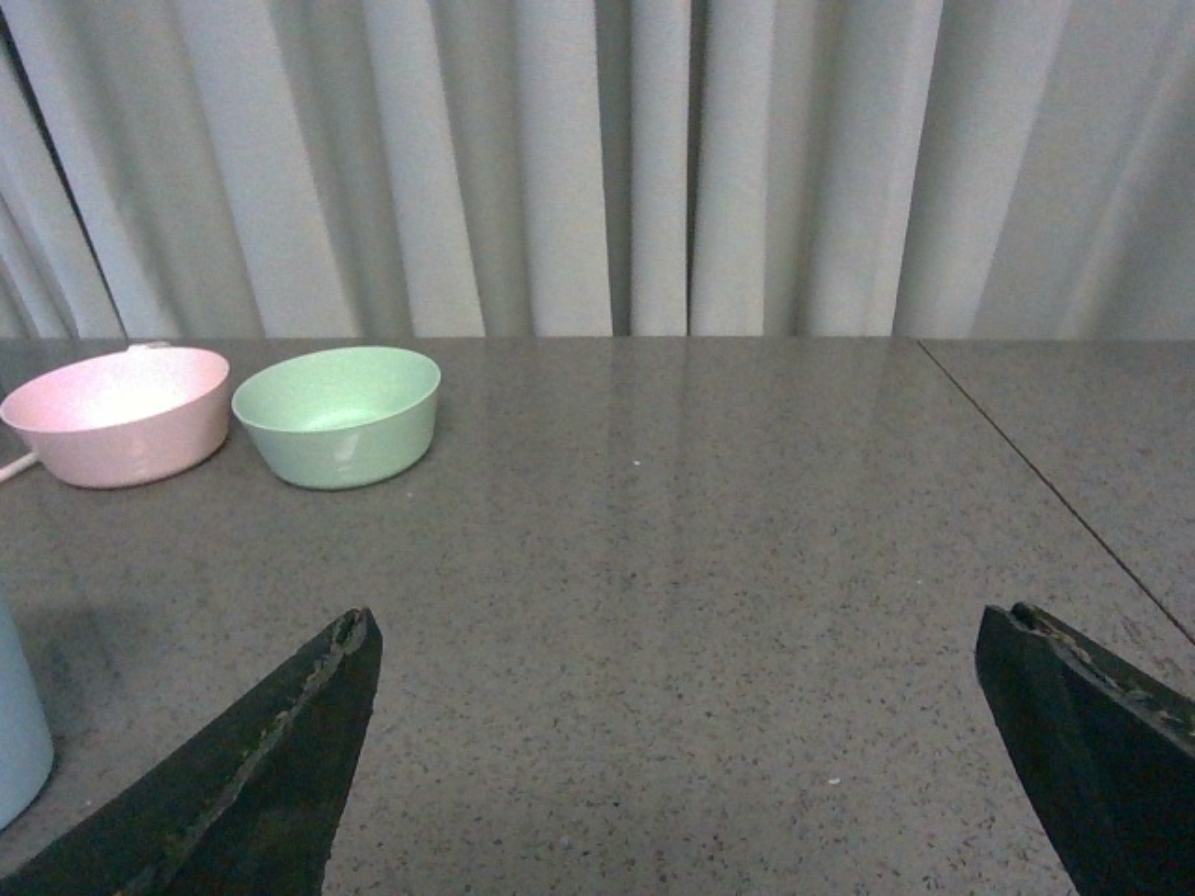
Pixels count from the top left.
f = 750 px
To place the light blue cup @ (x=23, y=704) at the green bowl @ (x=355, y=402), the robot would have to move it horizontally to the right in the image.
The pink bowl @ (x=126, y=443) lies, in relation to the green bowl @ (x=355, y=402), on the left side of it in the image.
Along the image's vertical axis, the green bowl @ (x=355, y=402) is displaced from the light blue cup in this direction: up.
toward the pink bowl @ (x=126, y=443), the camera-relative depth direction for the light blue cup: farther
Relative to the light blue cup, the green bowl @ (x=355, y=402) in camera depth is farther.
